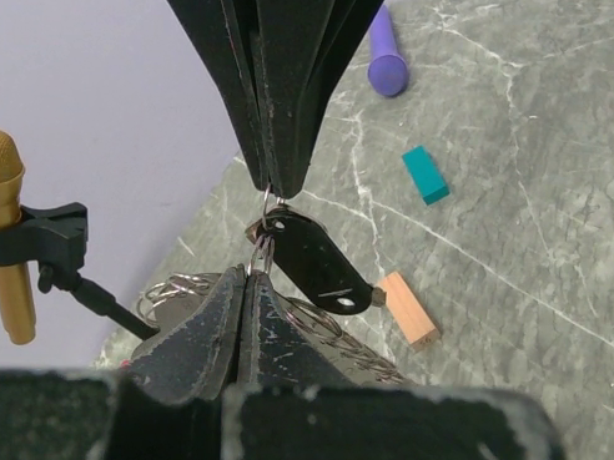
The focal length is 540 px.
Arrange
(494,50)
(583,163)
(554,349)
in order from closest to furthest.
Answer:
(554,349) → (583,163) → (494,50)

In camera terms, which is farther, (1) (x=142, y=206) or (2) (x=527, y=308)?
(1) (x=142, y=206)

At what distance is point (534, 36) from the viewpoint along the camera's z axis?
614 mm

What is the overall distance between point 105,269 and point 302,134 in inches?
24.84

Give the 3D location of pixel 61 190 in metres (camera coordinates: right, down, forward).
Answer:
(-0.301, -0.049, 0.639)

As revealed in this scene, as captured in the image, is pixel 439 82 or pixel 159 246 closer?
pixel 439 82

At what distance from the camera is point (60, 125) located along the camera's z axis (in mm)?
629

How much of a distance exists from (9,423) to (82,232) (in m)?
0.469

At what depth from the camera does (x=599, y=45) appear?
553mm

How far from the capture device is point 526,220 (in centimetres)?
47.3

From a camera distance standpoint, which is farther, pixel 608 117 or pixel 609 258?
pixel 608 117

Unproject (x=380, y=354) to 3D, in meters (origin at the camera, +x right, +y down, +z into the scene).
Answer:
(0.060, 0.104, 0.455)

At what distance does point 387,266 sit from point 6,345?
1.487 ft

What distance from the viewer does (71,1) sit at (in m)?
0.617

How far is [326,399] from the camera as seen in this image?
34mm

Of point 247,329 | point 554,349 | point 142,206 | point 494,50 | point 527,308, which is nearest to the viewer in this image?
point 247,329

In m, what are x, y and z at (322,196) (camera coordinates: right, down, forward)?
(0.017, -0.040, 0.642)

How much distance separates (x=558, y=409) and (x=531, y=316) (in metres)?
0.074

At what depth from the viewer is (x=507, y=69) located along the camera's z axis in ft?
1.990

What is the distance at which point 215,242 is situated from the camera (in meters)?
0.703

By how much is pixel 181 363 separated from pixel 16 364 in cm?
65.2

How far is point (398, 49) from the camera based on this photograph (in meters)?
0.750
